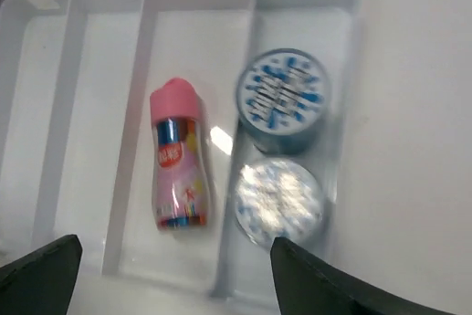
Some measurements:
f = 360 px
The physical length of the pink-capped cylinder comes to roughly 127 mm.
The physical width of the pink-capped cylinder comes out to 39 mm.
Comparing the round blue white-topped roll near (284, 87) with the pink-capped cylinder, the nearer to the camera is the round blue white-topped roll.
